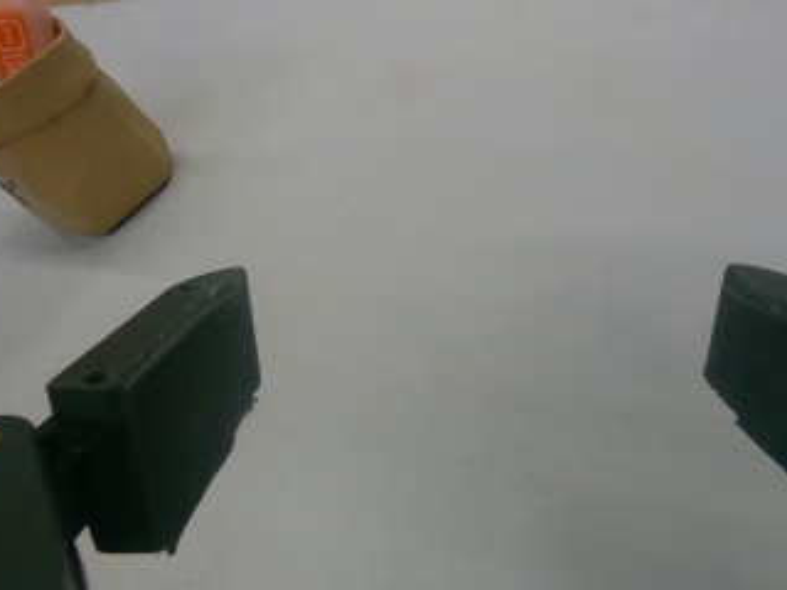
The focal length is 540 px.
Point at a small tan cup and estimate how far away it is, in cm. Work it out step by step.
Location: (55, 133)
Endpoints: (0, 184), (114, 82)
Size in the image = sqrt((114 - 0)**2 + (184 - 82)**2) = 153 px
Actual size ~ 6.6 cm
Distance = focal length * actual size / size in the image = 540 * 6.6 / 153 = 23.3 cm
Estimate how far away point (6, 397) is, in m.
0.213
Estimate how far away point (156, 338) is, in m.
0.071
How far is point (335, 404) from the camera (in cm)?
17.8
